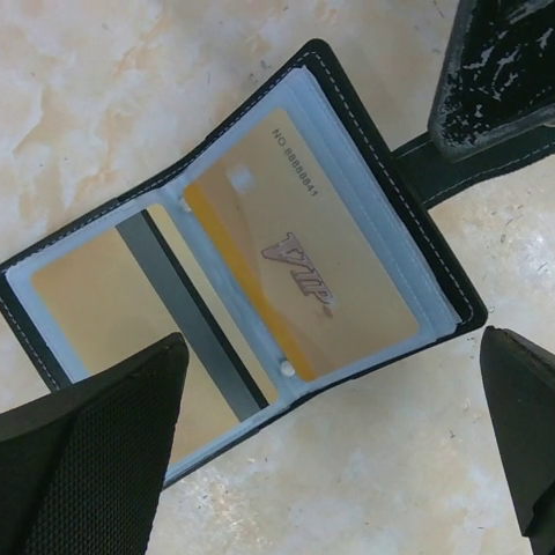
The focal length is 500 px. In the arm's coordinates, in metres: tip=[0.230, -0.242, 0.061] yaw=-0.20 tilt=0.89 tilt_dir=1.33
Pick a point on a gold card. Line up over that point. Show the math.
Gold card: at (305, 254)
Going straight down, the gripper lands at: (338, 336)
Error right in the picture ≈ -0.010 m
Error up in the picture ≈ 0.026 m
Picture right, in the arm's axes = (cos(yaw), sin(yaw)) = (cos(-0.20), sin(-0.20)) = (0.980, -0.199)
Picture up, in the arm's axes = (-sin(yaw), cos(yaw)) = (0.199, 0.980)
Move = error right · picture right + error up · picture up = -0.010 · (0.980, -0.199) + 0.026 · (0.199, 0.980) = (-0.005, 0.027) m
Target = tip + move = (0.230, -0.242) + (-0.005, 0.027) = (0.225, -0.215) m
Length of the move = √((-0.005)² + 0.027²) = 0.027 m
Already lined up (within 0.02 m)? 0.027 ≥ 0.02, so no
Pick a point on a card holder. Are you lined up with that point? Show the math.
Card holder: at (369, 174)
Going straight down, the gripper lands at: (338, 336)
Error right in the picture ≈ 0.008 m
Error up in the picture ≈ 0.050 m
Picture right, in the arm's axes = (cos(yaw), sin(yaw)) = (cos(-0.20), sin(-0.20)) = (0.980, -0.199)
Picture up, in the arm's axes = (-sin(yaw), cos(yaw)) = (0.199, 0.980)
Move = error right · picture right + error up · picture up = 0.008 · (0.980, -0.199) + 0.050 · (0.199, 0.980) = (0.018, 0.047) m
Target = tip + move = (0.230, -0.242) + (0.018, 0.047) = (0.248, -0.195) m
Length of the move = √(0.018² + 0.047²) = 0.050 m
Lined up (within 0.02 m)? 0.050 ≥ 0.02, so no
